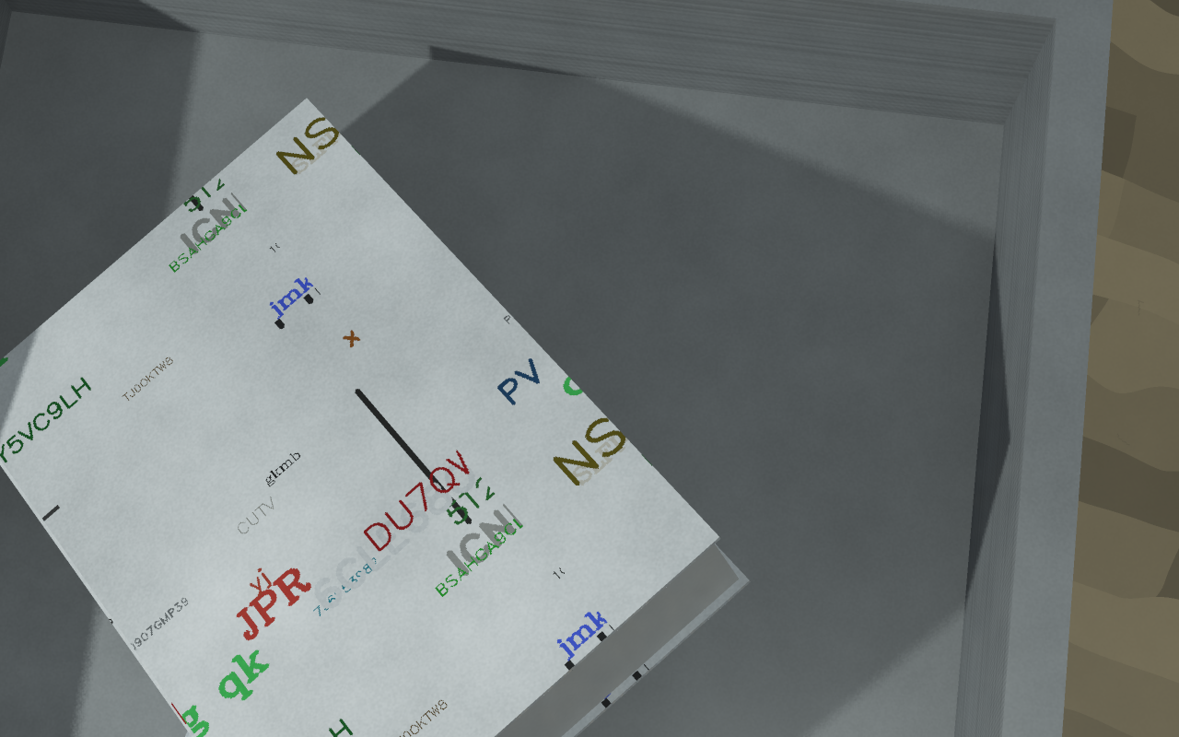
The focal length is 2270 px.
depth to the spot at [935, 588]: 23.0 inches
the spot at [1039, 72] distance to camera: 22.2 inches
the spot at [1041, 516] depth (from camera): 20.3 inches
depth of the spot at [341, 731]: 19.6 inches
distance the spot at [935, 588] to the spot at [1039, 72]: 5.3 inches
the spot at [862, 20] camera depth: 22.1 inches
